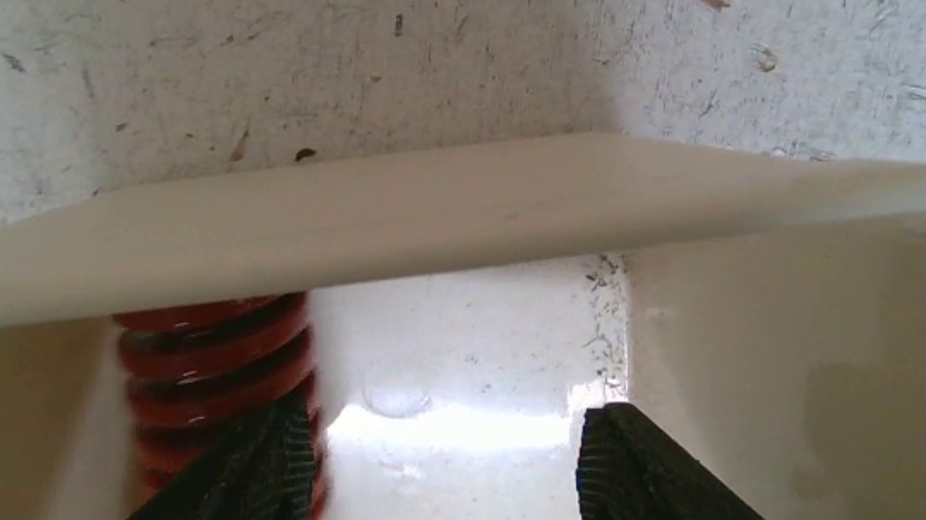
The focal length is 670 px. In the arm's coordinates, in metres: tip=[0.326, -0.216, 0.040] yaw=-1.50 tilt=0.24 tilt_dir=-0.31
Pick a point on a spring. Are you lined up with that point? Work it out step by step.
Spring: at (215, 345)
Spot straight below the gripper: (438, 341)
Error right in the image: about -0.034 m
Error up in the image: about 0.012 m
Image right, in the arm's axes = (cos(yaw), sin(yaw)) = (cos(-1.50), sin(-1.50)) = (0.071, -0.997)
Image up, in the arm's axes = (-sin(yaw), cos(yaw)) = (0.997, 0.071)
Move = error right * image right + error up * image up = -0.034 * (0.071, -0.997) + 0.012 * (0.997, 0.071) = (0.010, 0.035) m
Target = tip + move = (0.326, -0.216) + (0.010, 0.035) = (0.336, -0.181) m
Length of the move = sqrt(0.010^2 + 0.035^2) = 0.036 m
Lined up (within 0.02 m)? 0.036 >= 0.02, so no
